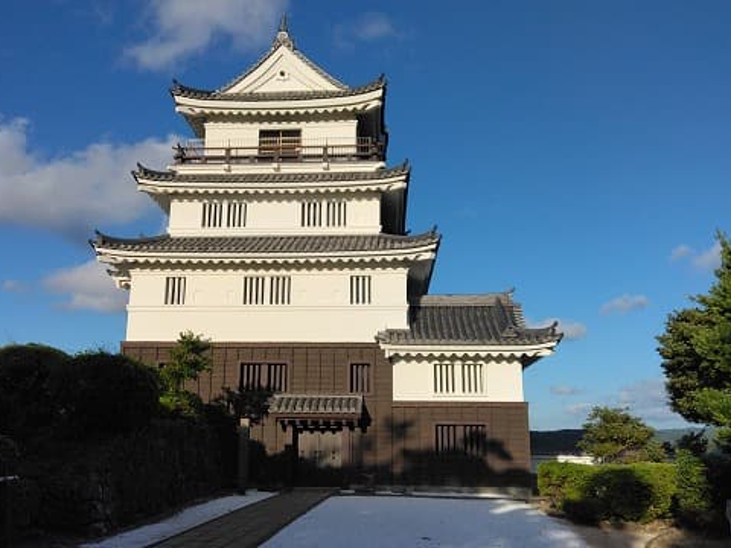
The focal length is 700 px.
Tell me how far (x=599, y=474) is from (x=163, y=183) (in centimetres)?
1885

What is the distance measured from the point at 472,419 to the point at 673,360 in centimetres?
1085

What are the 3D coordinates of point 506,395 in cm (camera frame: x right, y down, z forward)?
(490, 423, 2467)

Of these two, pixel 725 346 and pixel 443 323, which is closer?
pixel 725 346

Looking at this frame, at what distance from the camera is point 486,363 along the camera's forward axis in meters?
25.0

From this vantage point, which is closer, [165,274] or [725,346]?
[725,346]

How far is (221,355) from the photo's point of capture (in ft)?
82.2

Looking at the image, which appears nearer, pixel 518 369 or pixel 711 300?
pixel 711 300

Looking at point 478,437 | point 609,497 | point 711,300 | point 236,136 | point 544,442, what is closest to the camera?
point 609,497

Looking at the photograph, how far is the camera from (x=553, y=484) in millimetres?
19282

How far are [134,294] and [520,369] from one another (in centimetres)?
1429

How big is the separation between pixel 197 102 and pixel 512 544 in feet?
72.4

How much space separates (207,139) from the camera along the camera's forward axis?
96.1 ft

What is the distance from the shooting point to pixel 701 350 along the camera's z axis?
19373mm

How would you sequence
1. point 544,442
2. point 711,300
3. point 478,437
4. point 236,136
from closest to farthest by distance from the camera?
1. point 711,300
2. point 478,437
3. point 236,136
4. point 544,442

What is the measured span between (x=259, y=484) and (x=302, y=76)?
17.1 metres

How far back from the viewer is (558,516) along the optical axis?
18.0 meters

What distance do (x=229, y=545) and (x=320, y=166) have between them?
18.8 meters

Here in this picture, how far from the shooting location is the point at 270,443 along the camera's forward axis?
2432 centimetres

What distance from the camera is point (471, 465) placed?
79.5 feet

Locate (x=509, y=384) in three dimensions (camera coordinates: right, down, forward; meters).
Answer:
(5.02, 3.86, 24.74)

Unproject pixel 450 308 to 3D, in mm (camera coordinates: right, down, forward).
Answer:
(3282, 1334, 27435)

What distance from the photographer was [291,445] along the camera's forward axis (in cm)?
2431
